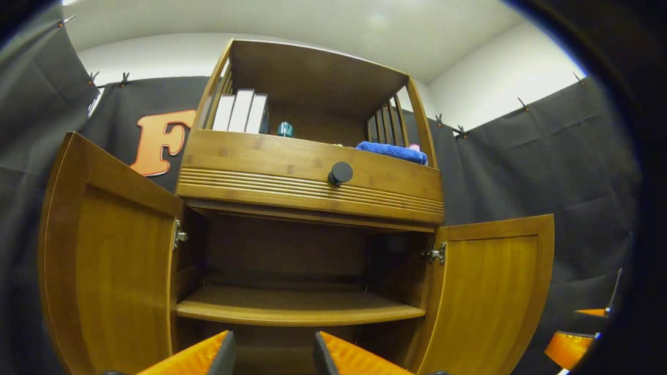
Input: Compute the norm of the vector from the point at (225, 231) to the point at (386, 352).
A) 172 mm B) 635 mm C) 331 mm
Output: B) 635 mm
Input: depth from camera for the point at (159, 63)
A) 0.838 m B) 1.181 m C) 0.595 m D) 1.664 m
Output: B) 1.181 m
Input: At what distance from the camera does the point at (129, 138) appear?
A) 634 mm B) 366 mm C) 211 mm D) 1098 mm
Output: A) 634 mm
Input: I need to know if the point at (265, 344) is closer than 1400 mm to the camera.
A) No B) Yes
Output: B) Yes
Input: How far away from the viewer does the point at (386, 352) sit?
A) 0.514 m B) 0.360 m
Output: A) 0.514 m
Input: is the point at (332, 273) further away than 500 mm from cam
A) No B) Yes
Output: B) Yes
